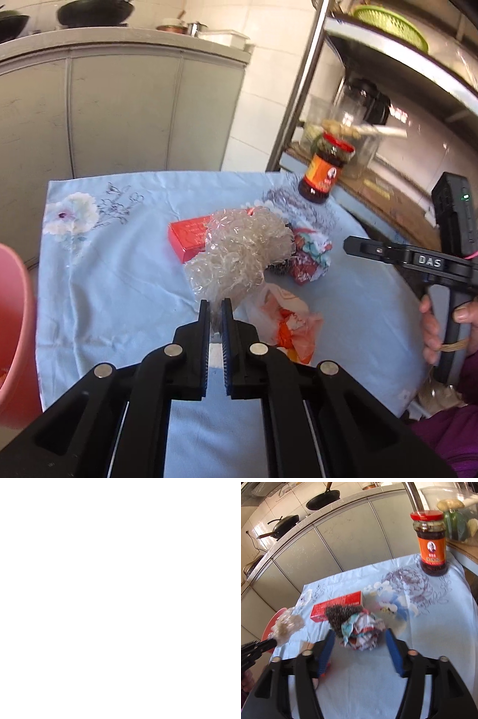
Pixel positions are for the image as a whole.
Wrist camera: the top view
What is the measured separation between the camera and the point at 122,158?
0.68m

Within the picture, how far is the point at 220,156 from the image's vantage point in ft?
3.73

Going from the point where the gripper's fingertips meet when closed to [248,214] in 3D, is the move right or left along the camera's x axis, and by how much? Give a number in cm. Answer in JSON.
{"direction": "right", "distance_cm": 2.0}

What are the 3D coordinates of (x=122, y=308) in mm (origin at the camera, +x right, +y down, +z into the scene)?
(-102, 62, 175)

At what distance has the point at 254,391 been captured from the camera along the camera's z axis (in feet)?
0.21

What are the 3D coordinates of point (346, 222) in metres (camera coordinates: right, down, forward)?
(0.211, -0.034, 0.411)

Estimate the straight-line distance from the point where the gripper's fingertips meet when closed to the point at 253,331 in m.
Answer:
0.04

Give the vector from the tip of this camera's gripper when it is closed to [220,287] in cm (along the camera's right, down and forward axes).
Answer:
(0.3, -1.5, -0.6)

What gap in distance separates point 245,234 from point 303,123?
1.671 feet

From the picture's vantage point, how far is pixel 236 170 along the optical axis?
3.808ft

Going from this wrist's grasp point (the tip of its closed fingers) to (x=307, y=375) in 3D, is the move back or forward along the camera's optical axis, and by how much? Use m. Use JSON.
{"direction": "back", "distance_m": 0.057}

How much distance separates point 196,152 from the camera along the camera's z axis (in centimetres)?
97.7

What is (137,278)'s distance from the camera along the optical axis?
0.20 m

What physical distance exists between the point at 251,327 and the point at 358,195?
480 millimetres

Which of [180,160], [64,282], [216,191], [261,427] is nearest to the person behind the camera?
[261,427]

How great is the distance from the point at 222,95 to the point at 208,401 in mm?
1050

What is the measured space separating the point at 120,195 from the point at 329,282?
306 mm

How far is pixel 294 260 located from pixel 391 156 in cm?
74.8

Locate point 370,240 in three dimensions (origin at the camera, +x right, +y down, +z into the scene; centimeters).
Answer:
(12.9, 0.0, 19.6)

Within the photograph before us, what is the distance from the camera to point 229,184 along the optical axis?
0.37m

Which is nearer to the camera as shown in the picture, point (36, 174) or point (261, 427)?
point (261, 427)

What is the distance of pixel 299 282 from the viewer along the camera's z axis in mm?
254

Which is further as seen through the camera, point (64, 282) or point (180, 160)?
point (180, 160)

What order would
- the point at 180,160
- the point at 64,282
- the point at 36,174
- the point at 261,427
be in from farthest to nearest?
the point at 180,160 → the point at 36,174 → the point at 64,282 → the point at 261,427

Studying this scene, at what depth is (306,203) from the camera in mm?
417

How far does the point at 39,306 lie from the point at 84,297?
1.87 inches

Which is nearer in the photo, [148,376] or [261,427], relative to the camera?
[148,376]
